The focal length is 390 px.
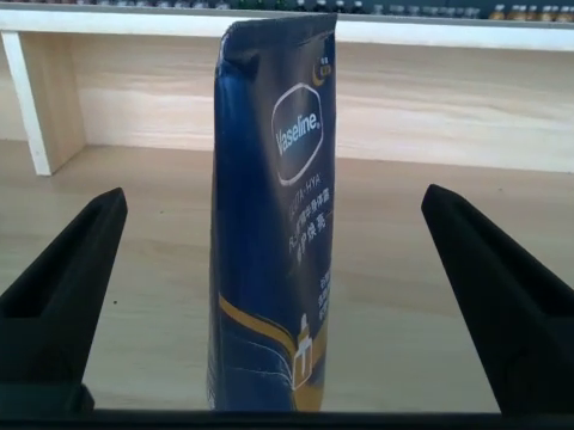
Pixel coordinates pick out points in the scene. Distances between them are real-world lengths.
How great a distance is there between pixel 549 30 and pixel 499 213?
0.552ft

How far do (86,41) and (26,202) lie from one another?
0.19m

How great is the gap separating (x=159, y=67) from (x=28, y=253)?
24.3 cm

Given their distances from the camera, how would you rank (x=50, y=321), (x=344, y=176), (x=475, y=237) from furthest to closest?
1. (x=344, y=176)
2. (x=475, y=237)
3. (x=50, y=321)

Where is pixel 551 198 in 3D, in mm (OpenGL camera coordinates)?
(276, 17, -433)

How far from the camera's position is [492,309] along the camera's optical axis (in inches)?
3.64

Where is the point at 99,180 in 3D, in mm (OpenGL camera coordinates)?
(-198, 36, -396)

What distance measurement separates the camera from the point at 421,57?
0.42 meters

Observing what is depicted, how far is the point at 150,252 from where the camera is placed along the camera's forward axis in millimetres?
300

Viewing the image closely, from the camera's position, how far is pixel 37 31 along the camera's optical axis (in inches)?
14.26

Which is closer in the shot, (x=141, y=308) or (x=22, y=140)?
(x=141, y=308)

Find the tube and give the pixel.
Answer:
(269, 227)

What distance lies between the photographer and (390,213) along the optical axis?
381 millimetres

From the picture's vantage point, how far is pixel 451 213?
0.361 ft

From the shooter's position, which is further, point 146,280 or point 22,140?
point 22,140

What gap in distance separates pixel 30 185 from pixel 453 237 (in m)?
0.41

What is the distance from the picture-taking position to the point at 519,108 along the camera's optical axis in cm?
44.6

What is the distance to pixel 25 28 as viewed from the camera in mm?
341
